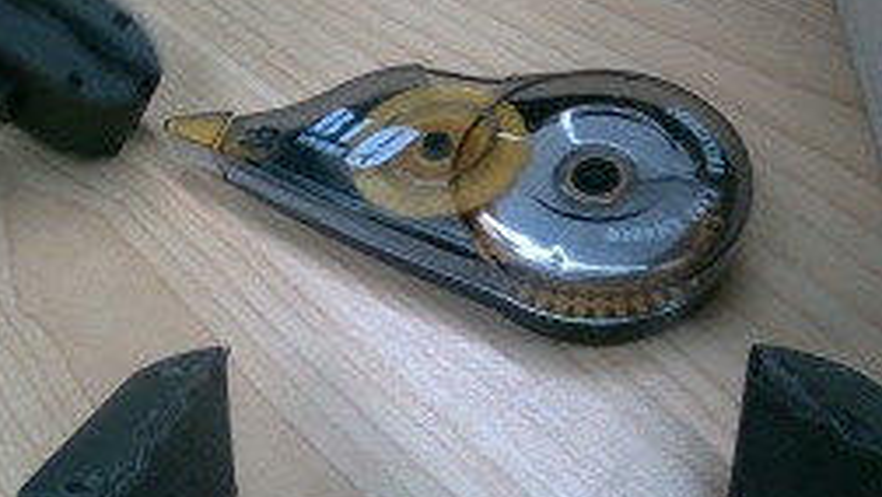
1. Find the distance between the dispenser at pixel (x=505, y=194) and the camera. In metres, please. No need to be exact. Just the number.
0.12
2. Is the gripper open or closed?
It is open
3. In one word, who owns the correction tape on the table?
Unknown
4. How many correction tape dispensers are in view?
Just one
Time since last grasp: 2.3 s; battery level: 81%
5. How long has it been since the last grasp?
It has been 2.3 s since the last grasp.
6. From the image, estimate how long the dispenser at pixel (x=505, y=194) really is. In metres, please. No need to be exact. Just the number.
0.08
